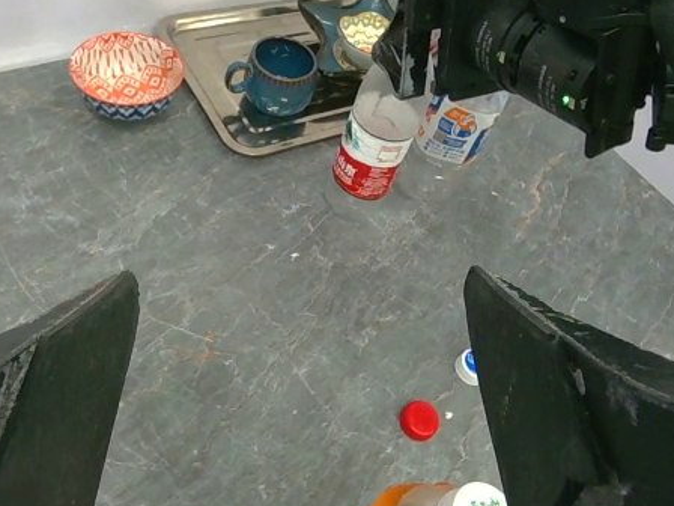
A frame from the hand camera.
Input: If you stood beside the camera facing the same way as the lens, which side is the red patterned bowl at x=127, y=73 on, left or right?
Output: Left.
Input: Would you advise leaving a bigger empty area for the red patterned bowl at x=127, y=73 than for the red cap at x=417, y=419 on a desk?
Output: Yes.
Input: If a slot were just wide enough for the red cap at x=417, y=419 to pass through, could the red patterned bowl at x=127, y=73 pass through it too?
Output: No.
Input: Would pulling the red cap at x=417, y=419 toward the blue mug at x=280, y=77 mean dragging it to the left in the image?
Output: Yes.
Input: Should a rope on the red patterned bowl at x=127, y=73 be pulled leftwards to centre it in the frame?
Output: No.
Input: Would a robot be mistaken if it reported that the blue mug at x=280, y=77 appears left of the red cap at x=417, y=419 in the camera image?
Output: No.
